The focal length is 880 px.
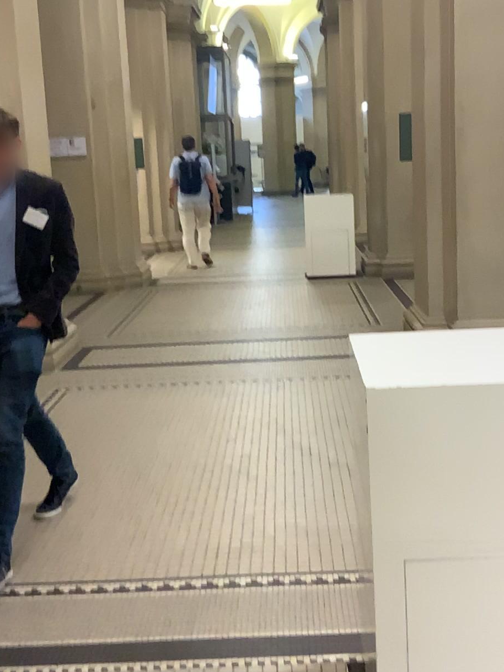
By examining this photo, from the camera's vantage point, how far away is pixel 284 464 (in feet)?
14.2

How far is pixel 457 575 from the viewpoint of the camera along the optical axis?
2.12m

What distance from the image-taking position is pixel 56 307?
3.55m

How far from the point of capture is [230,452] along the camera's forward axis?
4545mm

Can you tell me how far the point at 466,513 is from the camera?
2.08 metres

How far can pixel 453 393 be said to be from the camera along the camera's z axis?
203 centimetres

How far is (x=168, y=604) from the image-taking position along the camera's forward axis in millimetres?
3118

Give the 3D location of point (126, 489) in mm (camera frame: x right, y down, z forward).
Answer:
(-573, 699, 4137)

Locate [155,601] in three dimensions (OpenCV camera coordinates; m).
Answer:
(-0.33, 0.91, 3.15)

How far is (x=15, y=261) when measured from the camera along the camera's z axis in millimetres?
3468

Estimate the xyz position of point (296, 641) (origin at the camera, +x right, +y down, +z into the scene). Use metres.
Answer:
(0.14, 0.96, 2.86)

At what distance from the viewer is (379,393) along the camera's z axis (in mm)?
2069
